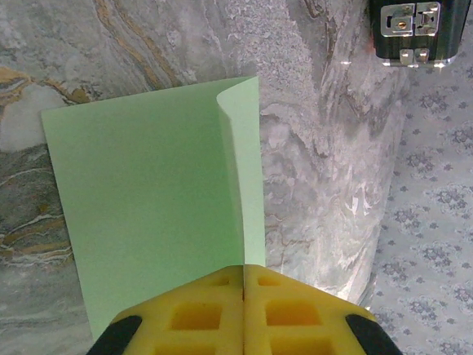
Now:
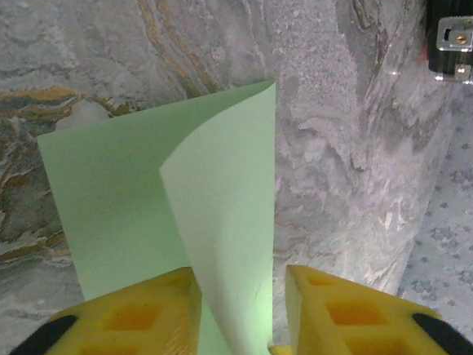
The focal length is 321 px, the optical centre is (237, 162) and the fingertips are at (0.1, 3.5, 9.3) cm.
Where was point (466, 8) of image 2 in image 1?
out of view
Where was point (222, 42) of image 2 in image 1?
[176, 26]
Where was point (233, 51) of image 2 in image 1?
[189, 35]
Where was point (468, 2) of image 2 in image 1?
out of view
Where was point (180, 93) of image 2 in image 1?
[138, 77]
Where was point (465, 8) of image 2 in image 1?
out of view
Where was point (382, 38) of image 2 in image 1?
[331, 26]
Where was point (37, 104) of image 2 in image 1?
out of view
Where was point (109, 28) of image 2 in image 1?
[56, 7]
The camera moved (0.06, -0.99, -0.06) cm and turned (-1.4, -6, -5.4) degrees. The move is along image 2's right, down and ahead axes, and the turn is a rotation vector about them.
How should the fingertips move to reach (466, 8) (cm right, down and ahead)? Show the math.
Same point in image 1: out of view, so can't triangulate
Estimated depth ≈ 22.2 cm
Right of the camera ≈ 16.1 cm
Down from the camera ≈ -10.8 cm
Offset = (right, down, depth) - fingertips = (16.1, -10.8, 22.2) - (0.1, 3.5, 9.3) = (16.0, -14.3, 12.9) cm
Between the fingers? no
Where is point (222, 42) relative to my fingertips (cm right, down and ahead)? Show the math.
Same point in image 1: (176, 26)
Lens distortion: small
Corrected for the turn = (176, 26) rotated by (1.4, 6, 5.4) degrees = (223, 15)
Parallax in y = 15 - 42 = -27 px
Pixels from centre = 15 - 162 = -147 px
Depth = (focal length · move down - pixels from centre · move ahead) / parallax = (321 · (-0.99) - (-147) · (-0.06)) / (-27) = (-317.79 - 8.82) / (-27) = -326.61 / (-27) = 12.1 cm
Right of the camera = (x - centre x) · depth / focal length = (222 - 237) · 12.1 / 321 = -0.6 cm
Down from the camera = (y - centre y) · depth / focal length = (42 - 162) · 12.1 / 321 = -4.5 cm
Offset = (right, down, depth) - fingertips = (-0.6, -4.5, 12.1) - (0.1, 3.5, 9.3) = (-0.7, -8.0, 2.8) cm
Between the fingers? no
